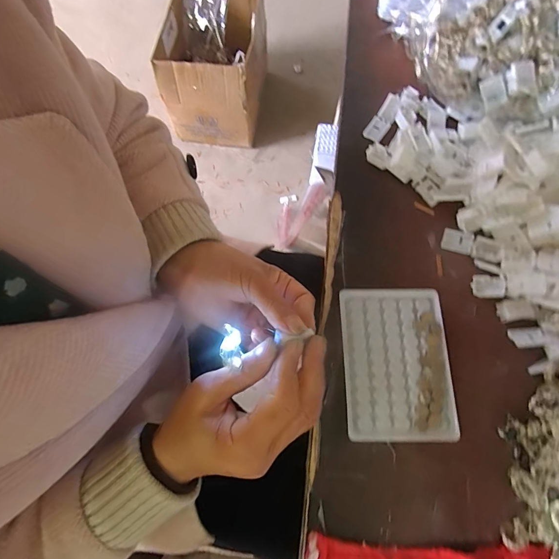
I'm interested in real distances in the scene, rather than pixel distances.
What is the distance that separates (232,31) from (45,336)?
131.1 centimetres

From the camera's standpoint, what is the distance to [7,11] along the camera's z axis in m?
0.184

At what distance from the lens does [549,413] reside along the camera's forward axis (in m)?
0.293

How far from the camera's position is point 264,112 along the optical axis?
1312mm

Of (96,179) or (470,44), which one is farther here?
(470,44)

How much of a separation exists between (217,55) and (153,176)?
1074 mm

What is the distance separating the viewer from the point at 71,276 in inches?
8.60

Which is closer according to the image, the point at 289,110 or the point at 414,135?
the point at 414,135

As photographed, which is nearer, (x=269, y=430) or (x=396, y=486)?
(x=269, y=430)

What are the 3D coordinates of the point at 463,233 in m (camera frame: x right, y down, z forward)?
(0.185, -0.047, 0.355)

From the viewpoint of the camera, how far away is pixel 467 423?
314 mm

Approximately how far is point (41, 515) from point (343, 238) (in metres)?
0.330

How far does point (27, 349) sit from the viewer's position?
18.2 centimetres

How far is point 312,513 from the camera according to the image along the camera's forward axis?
0.287 m

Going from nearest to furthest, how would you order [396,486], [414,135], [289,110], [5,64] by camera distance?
[5,64], [396,486], [414,135], [289,110]

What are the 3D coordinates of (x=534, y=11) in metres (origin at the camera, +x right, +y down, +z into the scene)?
(0.228, -0.241, 0.312)

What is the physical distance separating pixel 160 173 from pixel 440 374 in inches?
12.36

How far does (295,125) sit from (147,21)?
90.9cm

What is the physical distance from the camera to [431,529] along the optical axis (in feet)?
0.943

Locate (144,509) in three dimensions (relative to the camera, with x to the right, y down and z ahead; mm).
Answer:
(-94, 160, 247)

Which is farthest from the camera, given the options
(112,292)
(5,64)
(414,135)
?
(414,135)

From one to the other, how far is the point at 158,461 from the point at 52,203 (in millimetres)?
186

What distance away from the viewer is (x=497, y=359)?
0.331 m
